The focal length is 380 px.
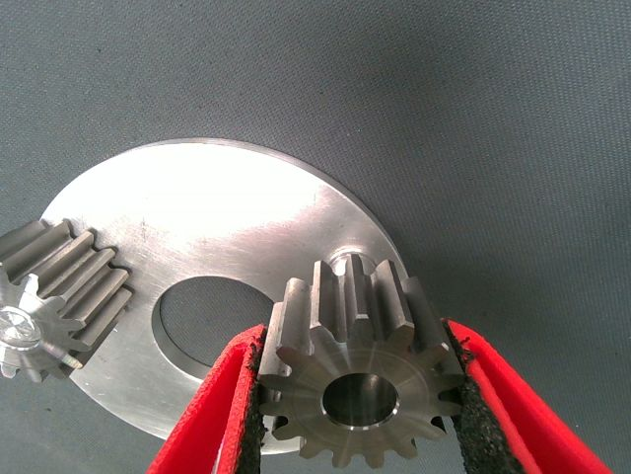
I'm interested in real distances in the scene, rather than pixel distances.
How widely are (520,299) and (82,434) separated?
20.0 centimetres

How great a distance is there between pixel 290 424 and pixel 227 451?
23 millimetres

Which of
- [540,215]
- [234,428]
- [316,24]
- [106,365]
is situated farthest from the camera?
[106,365]

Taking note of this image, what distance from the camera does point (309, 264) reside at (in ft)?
0.396

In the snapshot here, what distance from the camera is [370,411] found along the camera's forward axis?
3.22 inches

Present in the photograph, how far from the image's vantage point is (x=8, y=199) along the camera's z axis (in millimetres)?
124

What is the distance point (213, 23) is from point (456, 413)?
0.110 m

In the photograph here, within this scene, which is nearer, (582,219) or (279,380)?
(279,380)

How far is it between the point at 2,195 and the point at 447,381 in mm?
144

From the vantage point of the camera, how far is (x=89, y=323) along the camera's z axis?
0.357 feet

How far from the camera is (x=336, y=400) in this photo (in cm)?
8.2

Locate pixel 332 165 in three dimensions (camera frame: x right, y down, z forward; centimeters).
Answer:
(0.4, -2.3, 11.2)

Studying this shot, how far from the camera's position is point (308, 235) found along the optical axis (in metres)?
0.116

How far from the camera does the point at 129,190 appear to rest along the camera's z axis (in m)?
0.112

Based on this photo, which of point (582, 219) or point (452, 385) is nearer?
point (452, 385)

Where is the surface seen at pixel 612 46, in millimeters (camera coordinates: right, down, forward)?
(74, -50, 95)

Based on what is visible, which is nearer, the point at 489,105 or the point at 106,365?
the point at 489,105

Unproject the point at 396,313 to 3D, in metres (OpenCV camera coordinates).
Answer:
(0.015, 0.013, 0.073)

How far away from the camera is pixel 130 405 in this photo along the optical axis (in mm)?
156

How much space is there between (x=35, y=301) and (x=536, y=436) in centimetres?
11.6

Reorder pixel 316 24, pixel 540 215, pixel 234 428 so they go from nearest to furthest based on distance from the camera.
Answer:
1. pixel 234 428
2. pixel 316 24
3. pixel 540 215

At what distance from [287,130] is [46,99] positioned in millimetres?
70

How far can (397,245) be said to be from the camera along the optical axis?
12.3 centimetres
